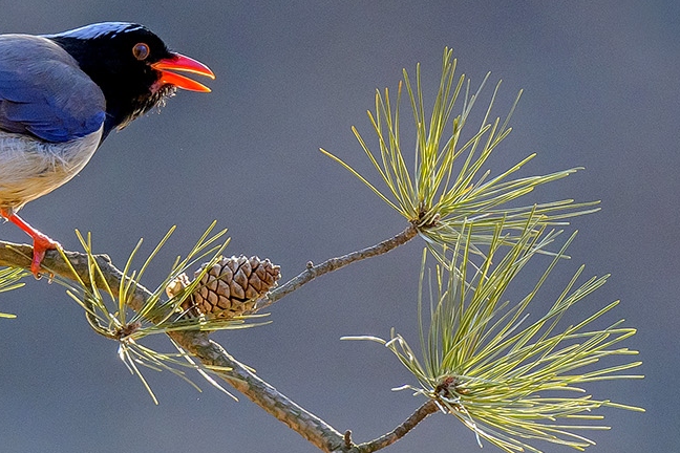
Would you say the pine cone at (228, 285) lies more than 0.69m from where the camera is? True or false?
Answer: true
